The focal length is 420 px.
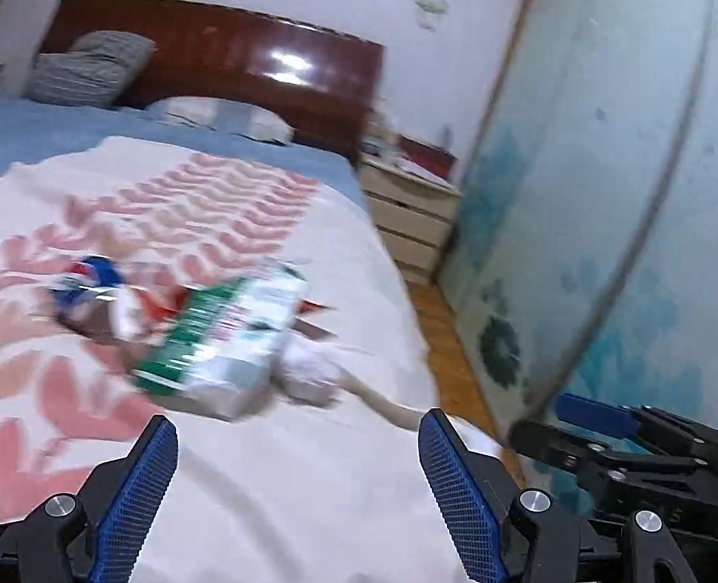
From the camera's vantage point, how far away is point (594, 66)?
1199mm

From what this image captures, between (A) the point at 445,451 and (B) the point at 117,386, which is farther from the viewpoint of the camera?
(B) the point at 117,386

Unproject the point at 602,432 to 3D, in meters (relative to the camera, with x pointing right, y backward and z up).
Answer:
(0.156, -0.222, -0.083)

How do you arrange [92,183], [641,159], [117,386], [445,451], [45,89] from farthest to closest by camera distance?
[45,89] > [641,159] > [92,183] > [117,386] > [445,451]

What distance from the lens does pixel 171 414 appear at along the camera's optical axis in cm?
24.3

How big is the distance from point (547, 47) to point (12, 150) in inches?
80.97

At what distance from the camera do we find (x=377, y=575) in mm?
193

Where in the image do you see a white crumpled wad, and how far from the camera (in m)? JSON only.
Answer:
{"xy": [310, 379], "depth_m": 0.305}

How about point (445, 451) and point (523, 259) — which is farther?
point (523, 259)

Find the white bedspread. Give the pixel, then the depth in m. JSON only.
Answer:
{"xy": [269, 537], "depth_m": 0.185}

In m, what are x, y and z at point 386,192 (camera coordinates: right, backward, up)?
(0.130, -1.885, 0.446)

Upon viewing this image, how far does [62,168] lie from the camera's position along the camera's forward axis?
0.712 metres

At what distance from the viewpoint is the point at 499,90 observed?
201.4cm

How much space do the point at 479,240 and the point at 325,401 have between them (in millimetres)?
1667

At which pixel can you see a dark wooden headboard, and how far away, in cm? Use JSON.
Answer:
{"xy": [227, 49], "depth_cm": 174.6}

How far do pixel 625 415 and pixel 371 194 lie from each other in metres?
1.746

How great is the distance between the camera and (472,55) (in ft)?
6.482

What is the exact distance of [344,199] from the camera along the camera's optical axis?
3.454 ft

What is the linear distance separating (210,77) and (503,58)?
61.01 inches

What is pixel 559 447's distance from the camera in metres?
0.174
